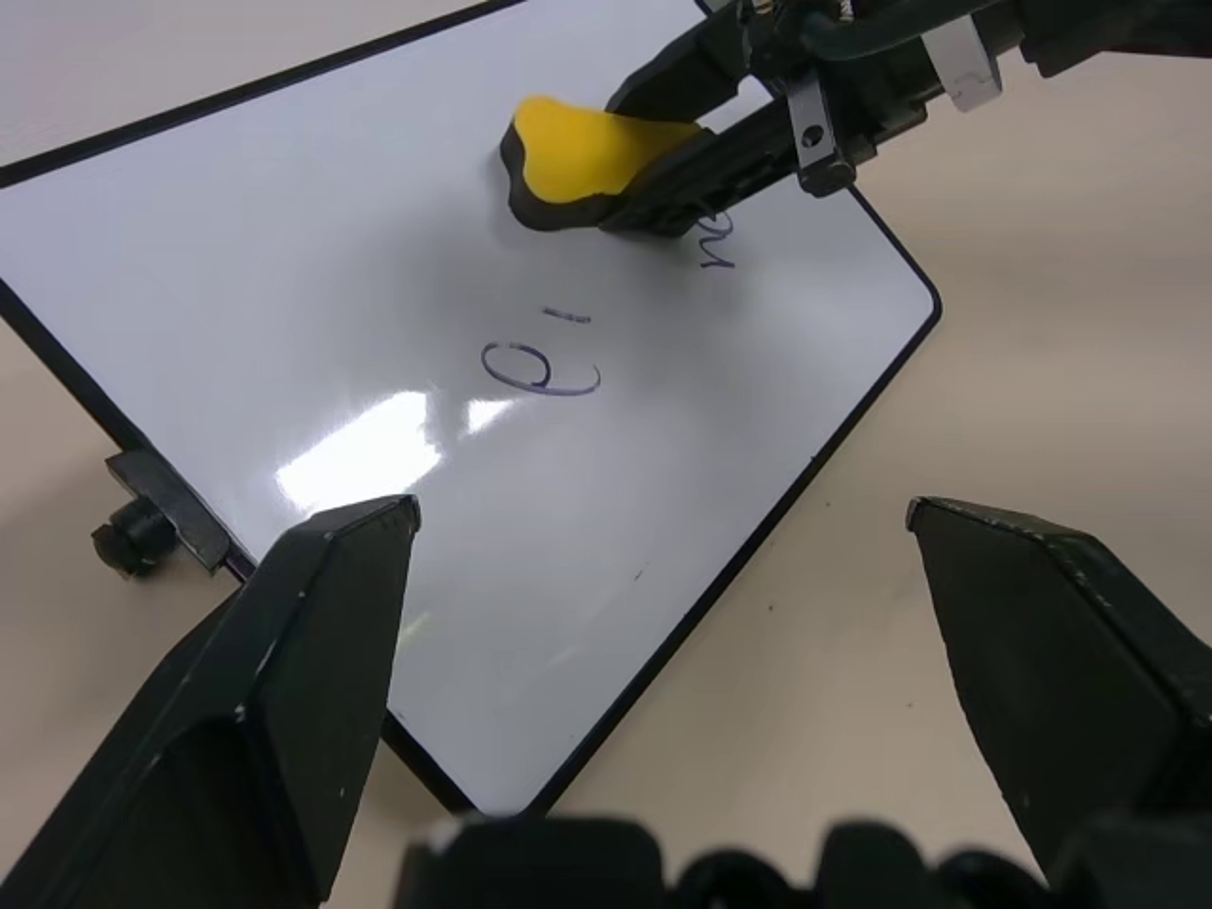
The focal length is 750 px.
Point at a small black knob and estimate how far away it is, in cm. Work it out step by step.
Position in the image: (137, 538)
Opposite edges: (109, 565), (161, 513)
Size in pixels = √((161 − 109)² + (565 − 513)²) = 74 px
True size ≈ 1.5 cm
Depth = focal length × true size ÷ size in pixels = 750 × 1.5 ÷ 74 = 15.2 cm
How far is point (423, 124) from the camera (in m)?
0.227
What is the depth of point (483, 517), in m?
0.195
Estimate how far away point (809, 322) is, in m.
0.281
